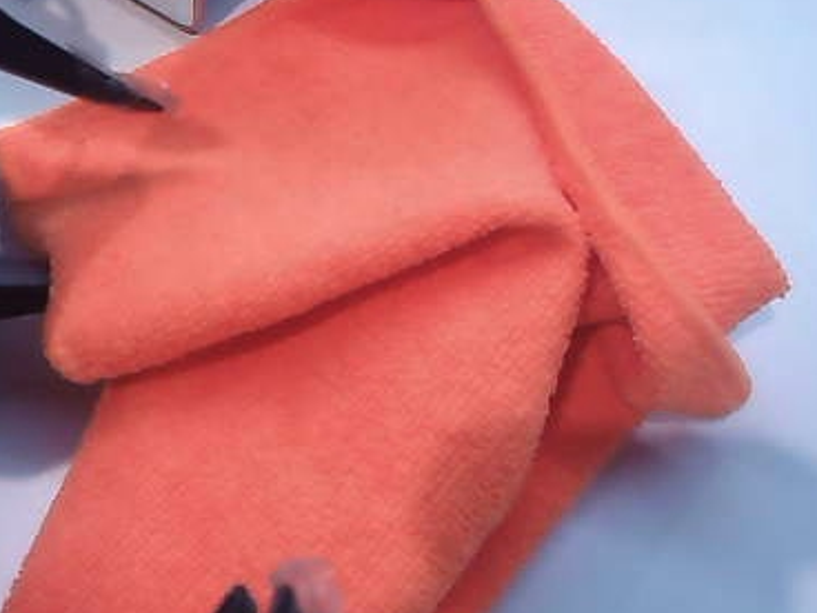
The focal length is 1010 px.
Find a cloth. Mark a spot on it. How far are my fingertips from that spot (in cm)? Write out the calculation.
Where the fingertips would meet: at (266, 605), depth ~ 9.6 cm
Cloth: at (371, 327), depth ~ 21.6 cm
Forward = object depth - fingertip depth = 21.6 - 9.6 = 12.0 cm
Right of the fingertips ~ 1.1 cm
Down from the fingertips ~ -1.2 cm
Total distance = sqrt(forward**2 + right**2 + down**2) = sqrt(12.0**2 + 1.1**2 + (-1.2)**2) = 12.1 cm
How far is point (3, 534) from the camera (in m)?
0.243
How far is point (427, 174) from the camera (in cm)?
21.5
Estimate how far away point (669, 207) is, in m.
0.210
